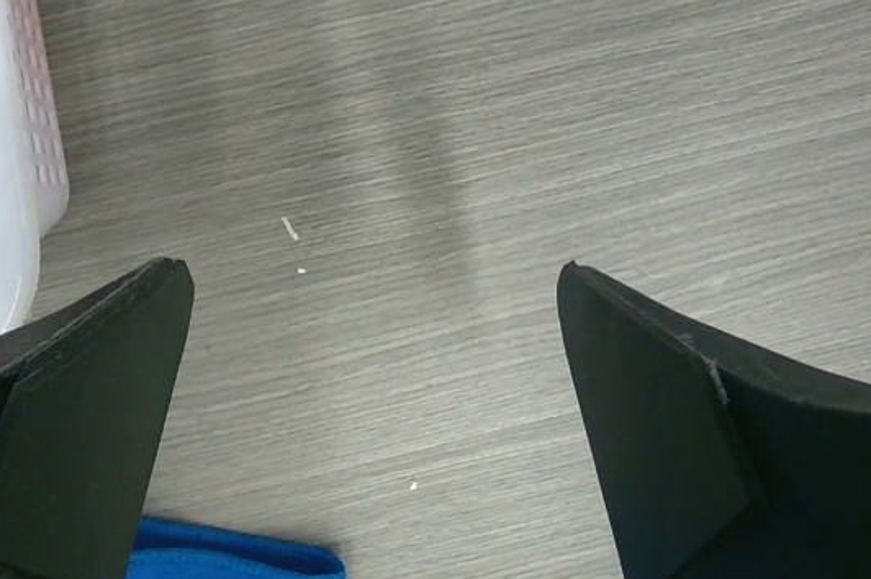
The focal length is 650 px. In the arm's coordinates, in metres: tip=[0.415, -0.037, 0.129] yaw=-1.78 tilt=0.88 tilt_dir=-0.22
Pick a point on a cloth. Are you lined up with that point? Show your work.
Cloth: pixel (177, 555)
Going straight down, the gripper lands at: (373, 243)
Offset right in the picture ≈ -0.078 m
Offset up in the picture ≈ -0.123 m
Picture right, in the arm's axes = (cos(yaw), sin(yaw)) = (cos(-1.78), sin(-1.78)) = (-0.208, -0.978)
Picture up, in the arm's axes = (-sin(yaw), cos(yaw)) = (0.978, -0.208)
Move = offset right × picture right + offset up × picture up = -0.078 × (-0.208, -0.978) + (-0.123) × (0.978, -0.208) = (-0.104, 0.102) m
Target = tip + move = (0.415, -0.037) + (-0.104, 0.102) = (0.311, 0.065) m
Length of the move = √((-0.104)² + 0.102²) = 0.146 m
Lined up (within 0.02 m)? 0.146 ≥ 0.02, so no
